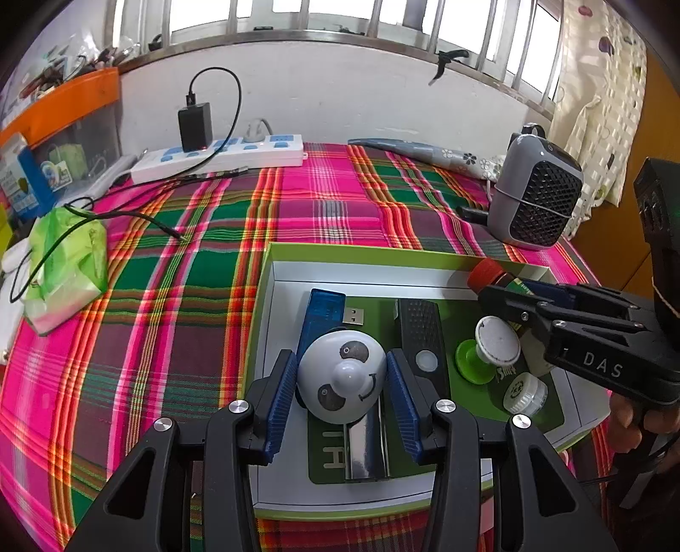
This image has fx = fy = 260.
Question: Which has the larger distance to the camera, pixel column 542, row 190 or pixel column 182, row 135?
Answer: pixel column 182, row 135

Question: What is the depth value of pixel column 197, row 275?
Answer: 17.7 centimetres

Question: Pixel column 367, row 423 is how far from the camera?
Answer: 11.7 centimetres

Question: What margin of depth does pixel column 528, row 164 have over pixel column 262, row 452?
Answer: 12.0 centimetres

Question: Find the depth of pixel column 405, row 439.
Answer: 8.0 centimetres

